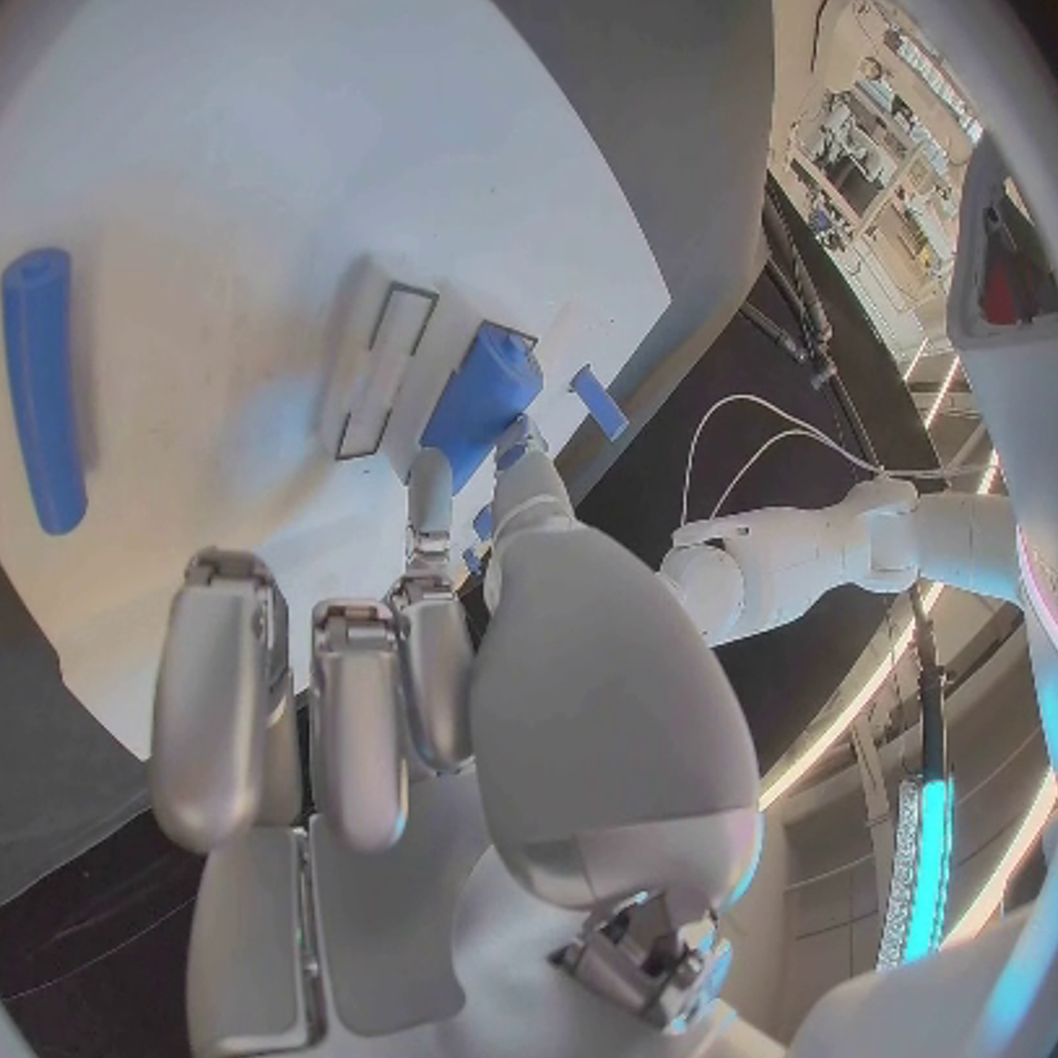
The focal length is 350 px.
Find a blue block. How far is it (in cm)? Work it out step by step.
Pixel: (500, 375)
Edges: (438, 447), (525, 341)
Span in the image = √((525 − 438)² + (447 − 341)²) = 137 px
Actual span ≈ 4.6 cm
Distance from the camera = focal length × actual span / span in the image = 350 × 4.6 / 137 = 11.8 cm
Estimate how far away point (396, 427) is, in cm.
12.4
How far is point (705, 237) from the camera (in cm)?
20.3
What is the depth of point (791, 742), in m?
0.778
